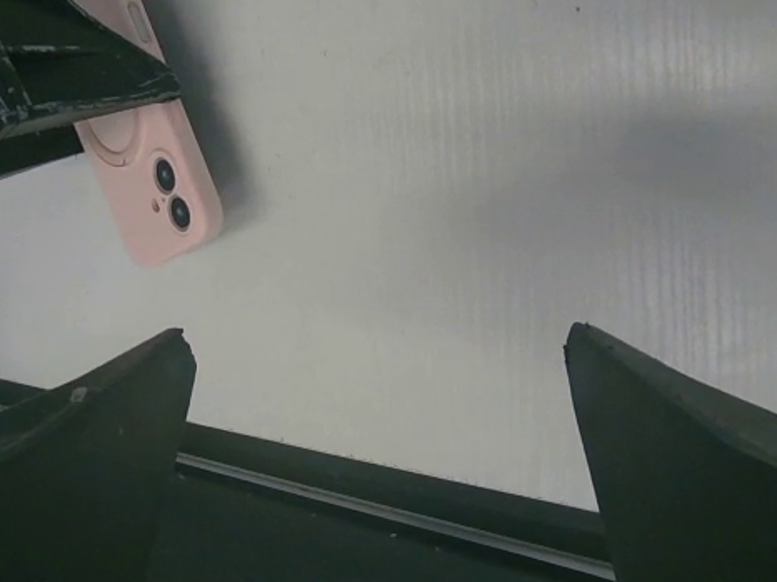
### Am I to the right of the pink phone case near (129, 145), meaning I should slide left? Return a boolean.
True

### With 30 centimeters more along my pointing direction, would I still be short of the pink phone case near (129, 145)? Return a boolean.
False

